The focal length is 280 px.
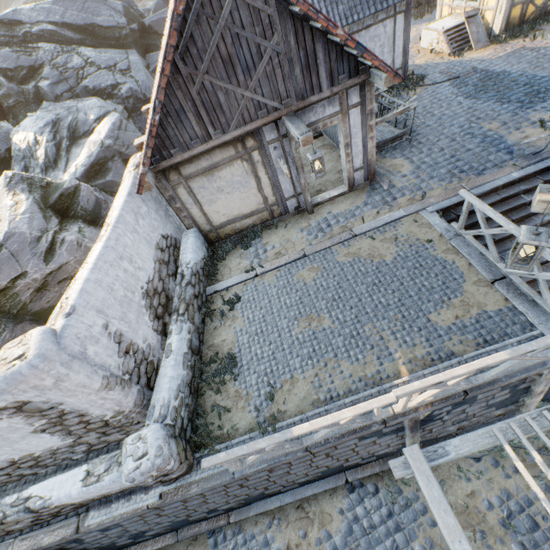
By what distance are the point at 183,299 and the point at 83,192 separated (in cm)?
598

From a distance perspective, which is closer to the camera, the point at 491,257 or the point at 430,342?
the point at 430,342

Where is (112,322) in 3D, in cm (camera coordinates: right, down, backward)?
(-288, 84, -487)

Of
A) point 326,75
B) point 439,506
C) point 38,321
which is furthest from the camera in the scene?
point 38,321

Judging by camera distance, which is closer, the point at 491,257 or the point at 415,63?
the point at 491,257

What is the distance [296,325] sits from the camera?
6363mm

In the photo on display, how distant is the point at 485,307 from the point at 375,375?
2.57 meters

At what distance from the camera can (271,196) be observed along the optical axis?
26.5 ft

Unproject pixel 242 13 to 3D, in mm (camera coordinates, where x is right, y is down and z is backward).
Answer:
(-575, -4672, -4910)

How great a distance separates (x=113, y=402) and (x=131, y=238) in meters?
3.25

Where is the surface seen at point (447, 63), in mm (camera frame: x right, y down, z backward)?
(7411, -9111, -11828)

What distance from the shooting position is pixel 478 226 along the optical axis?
716 centimetres

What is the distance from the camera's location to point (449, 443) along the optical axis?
14.9 ft

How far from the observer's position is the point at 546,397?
671 cm

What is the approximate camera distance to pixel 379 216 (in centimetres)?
765

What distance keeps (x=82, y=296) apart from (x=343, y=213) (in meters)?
6.67

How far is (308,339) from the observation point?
6055 mm

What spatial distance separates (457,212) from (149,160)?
24.7ft

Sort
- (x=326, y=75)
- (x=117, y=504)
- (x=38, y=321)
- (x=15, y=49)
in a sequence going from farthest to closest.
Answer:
1. (x=15, y=49)
2. (x=38, y=321)
3. (x=326, y=75)
4. (x=117, y=504)

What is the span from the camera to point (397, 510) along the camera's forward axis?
642 cm

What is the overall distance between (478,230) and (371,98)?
4024 millimetres

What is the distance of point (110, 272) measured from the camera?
5129 millimetres

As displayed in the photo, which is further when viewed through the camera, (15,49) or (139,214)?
(15,49)
